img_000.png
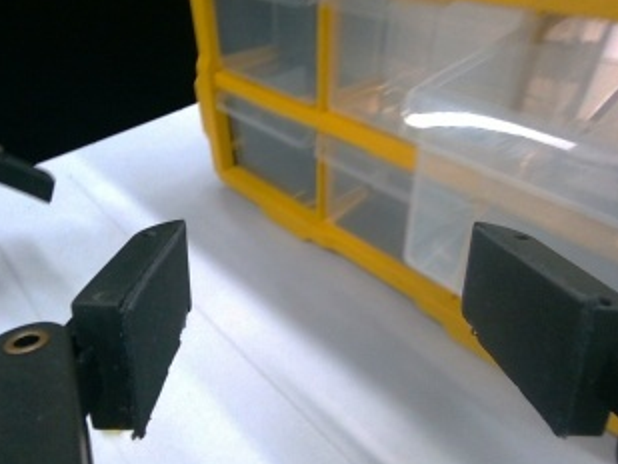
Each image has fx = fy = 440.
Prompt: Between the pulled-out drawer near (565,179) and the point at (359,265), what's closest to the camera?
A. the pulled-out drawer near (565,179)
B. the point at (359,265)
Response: A. the pulled-out drawer near (565,179)

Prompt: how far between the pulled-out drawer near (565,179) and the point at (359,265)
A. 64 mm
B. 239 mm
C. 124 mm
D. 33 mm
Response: B. 239 mm

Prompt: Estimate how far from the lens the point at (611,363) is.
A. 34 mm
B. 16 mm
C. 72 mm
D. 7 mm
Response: C. 72 mm

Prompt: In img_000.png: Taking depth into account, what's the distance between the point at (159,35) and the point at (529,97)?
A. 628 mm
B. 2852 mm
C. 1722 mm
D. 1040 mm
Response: D. 1040 mm

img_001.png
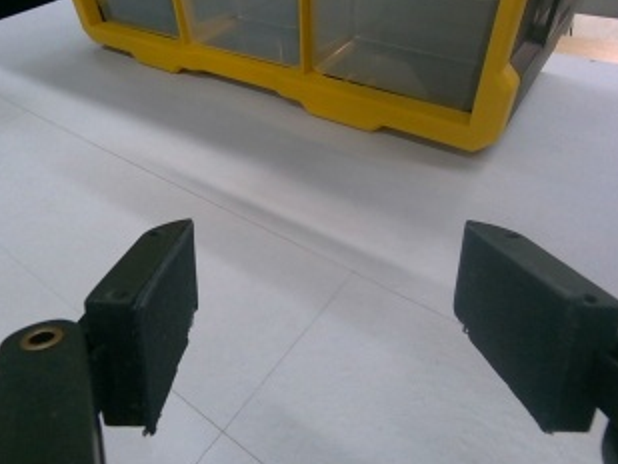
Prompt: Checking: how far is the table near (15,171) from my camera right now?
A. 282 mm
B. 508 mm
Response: A. 282 mm

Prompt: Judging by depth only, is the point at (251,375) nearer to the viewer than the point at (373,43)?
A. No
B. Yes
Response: B. Yes

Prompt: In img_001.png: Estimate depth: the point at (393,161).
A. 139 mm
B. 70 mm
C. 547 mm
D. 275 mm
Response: D. 275 mm

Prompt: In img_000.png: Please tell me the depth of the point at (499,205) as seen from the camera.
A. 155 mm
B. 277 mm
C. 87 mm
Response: A. 155 mm

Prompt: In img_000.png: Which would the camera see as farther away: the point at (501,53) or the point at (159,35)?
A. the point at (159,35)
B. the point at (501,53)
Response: A. the point at (159,35)

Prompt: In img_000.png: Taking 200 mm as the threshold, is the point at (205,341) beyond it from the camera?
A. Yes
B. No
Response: A. Yes

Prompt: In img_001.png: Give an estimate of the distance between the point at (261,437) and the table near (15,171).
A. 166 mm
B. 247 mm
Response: B. 247 mm

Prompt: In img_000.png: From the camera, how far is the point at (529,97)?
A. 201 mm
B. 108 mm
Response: A. 201 mm

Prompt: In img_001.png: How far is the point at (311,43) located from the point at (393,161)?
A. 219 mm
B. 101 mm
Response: B. 101 mm

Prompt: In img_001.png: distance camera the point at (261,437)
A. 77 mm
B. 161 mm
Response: B. 161 mm

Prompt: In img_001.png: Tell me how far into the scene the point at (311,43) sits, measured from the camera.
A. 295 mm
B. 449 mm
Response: A. 295 mm

